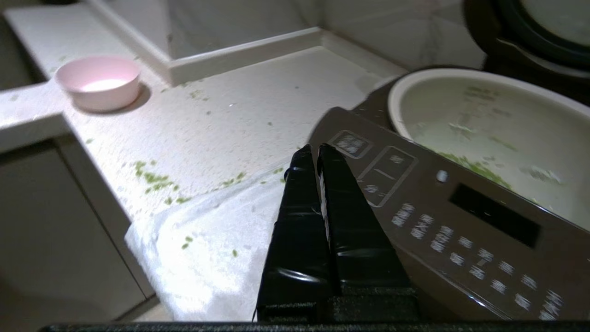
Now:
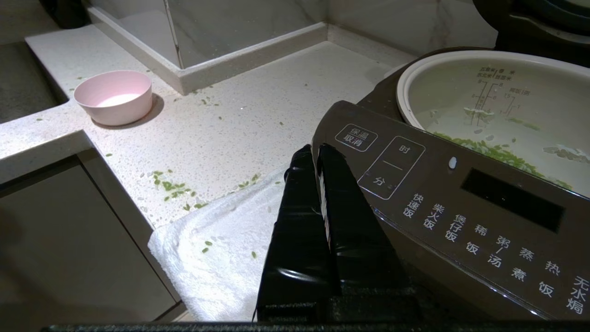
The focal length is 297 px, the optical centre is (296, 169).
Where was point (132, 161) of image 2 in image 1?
[114, 150]
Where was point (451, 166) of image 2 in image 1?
[440, 179]
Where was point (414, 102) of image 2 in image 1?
[405, 114]
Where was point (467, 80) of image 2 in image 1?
[454, 98]
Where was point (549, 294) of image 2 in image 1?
[524, 306]
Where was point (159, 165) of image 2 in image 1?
[142, 156]
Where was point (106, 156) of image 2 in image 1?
[85, 142]
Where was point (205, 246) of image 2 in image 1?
[185, 242]
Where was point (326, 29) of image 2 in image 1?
[320, 34]
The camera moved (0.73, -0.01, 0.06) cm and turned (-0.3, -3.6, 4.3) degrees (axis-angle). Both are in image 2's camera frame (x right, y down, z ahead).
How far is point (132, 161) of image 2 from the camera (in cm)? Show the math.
Same point in image 1: (114, 150)
Lens distortion: small
Corrected for the turn = (114, 150) rotated by (0.3, 3.6, -4.3) degrees = (138, 162)
Disparity in x = 138 − 132 = 6 px, too small to triangulate
Estimated depth ≈ 43.4 cm
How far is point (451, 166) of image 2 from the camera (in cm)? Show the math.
Same point in image 1: (440, 179)
Lens distortion: small
Corrected for the turn = (440, 179) rotated by (0.3, 3.6, -4.3) degrees = (464, 166)
Disparity in x = 464 − 451 = 13 px
Pixels from centre = 464 − 296 = 168 px
Depth = (focal length × move right − pixels from centre × move ahead) ÷ disparity = (297 × 0.73 − 168 × 0.06) ÷ 13 = (216.81 − 10.08) ÷ 13 = 206.73 ÷ 13 = 15.9 cm
